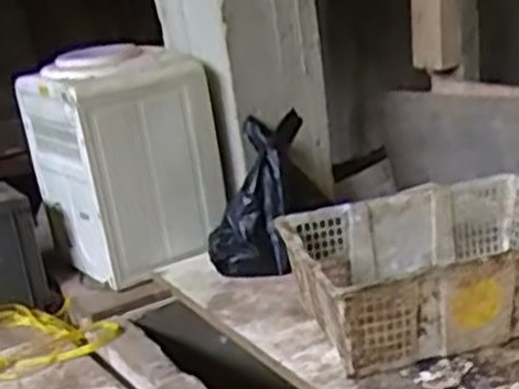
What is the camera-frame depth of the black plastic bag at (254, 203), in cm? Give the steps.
Edges: (257, 117), (244, 277)
True size across the view ≈ 32.5 cm
Size in the image = sqrt((257 - 244)^2 + (277 - 117)^2) = 161 px
Focal length ≈ 830 px
Distance = focal length * true size / size in the image = 830 * 32.5 / 161 = 167.5 cm
